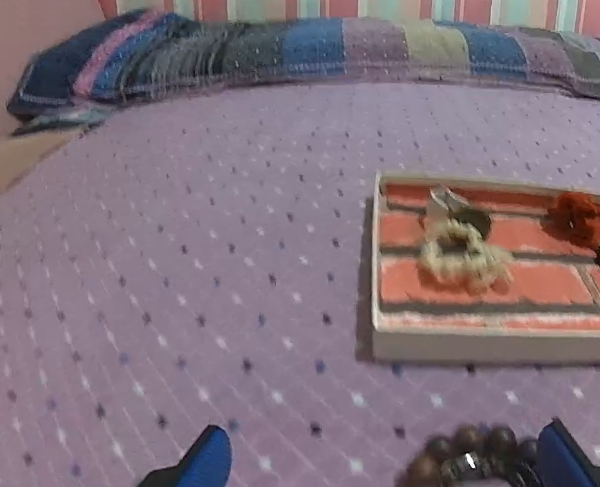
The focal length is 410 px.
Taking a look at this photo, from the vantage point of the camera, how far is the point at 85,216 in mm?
537

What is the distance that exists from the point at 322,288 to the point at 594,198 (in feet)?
1.14

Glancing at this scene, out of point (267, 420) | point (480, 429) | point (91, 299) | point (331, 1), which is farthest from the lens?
point (331, 1)

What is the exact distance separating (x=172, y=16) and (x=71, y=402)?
1.64 m

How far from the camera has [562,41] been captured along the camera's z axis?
40.53 inches

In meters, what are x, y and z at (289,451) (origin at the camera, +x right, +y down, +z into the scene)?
(-0.010, 0.123, 0.224)

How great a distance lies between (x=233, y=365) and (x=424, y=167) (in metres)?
0.38

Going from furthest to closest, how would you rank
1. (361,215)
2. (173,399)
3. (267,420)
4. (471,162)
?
(471,162) > (361,215) > (173,399) > (267,420)

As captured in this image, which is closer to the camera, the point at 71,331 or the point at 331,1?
the point at 71,331

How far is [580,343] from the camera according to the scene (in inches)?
9.18

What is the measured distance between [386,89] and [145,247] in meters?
0.70

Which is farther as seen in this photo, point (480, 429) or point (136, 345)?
point (136, 345)

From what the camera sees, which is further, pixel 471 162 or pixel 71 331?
pixel 471 162

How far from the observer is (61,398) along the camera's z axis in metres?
0.27

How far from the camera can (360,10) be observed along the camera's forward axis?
147.4cm

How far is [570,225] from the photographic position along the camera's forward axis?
37.2cm

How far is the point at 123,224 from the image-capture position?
49.7 centimetres

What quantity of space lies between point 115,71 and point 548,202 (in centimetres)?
122.9

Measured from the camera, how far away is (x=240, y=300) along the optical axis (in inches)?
13.84

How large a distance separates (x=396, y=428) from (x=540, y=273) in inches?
8.50

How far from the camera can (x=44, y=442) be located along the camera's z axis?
9.39 inches

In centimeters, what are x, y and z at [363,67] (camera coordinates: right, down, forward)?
(14.4, -46.2, 99.2)

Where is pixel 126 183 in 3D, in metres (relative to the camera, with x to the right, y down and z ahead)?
(-0.275, -0.100, 0.605)
